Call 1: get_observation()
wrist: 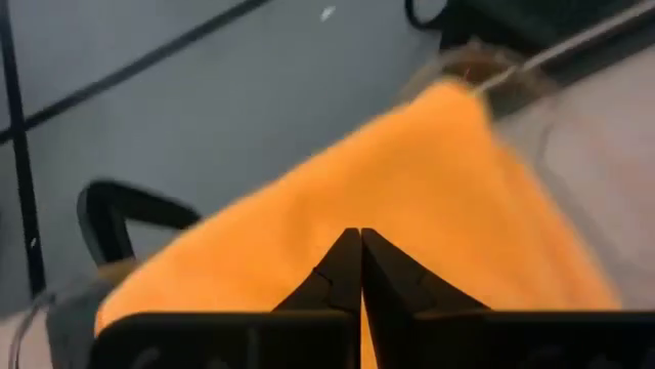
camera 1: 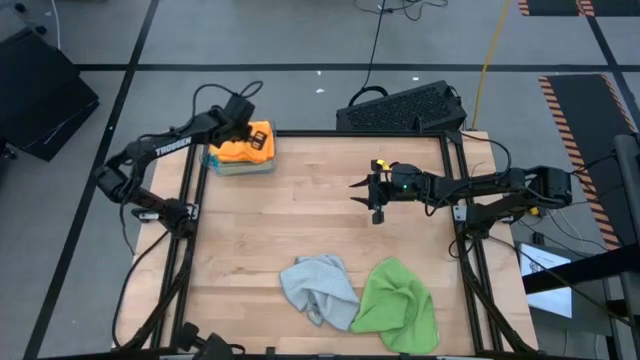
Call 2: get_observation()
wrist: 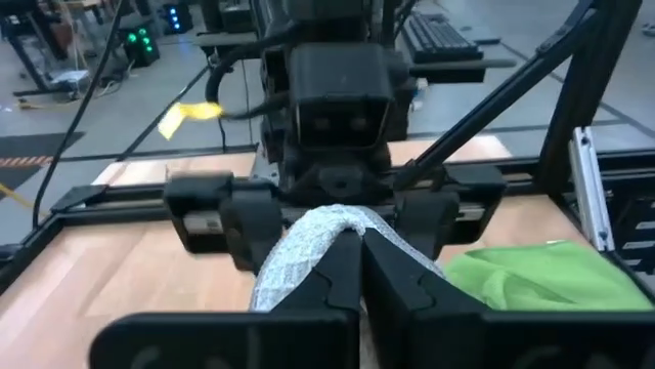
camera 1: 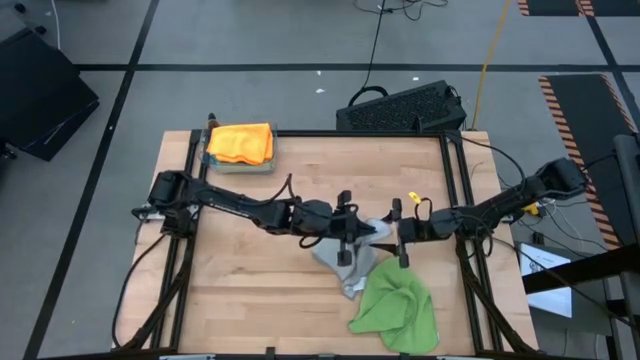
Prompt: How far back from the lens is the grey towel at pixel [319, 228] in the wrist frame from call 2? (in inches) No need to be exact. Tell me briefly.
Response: Its depth is about 4 inches.

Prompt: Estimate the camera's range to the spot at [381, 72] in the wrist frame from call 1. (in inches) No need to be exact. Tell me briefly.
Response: It's about 45 inches away.

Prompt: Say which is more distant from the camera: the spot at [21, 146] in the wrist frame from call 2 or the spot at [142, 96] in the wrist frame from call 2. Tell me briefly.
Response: Looks like the spot at [142, 96] in the wrist frame from call 2.

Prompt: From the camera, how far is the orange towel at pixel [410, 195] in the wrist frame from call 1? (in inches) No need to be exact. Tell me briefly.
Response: Around 5 inches.

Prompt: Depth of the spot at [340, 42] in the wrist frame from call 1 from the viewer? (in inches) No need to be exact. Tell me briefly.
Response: Maybe 47 inches.

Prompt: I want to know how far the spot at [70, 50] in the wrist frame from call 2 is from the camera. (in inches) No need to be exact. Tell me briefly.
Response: Maybe 142 inches.

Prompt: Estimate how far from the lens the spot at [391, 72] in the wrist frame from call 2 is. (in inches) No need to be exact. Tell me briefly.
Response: I'd say 7 inches.

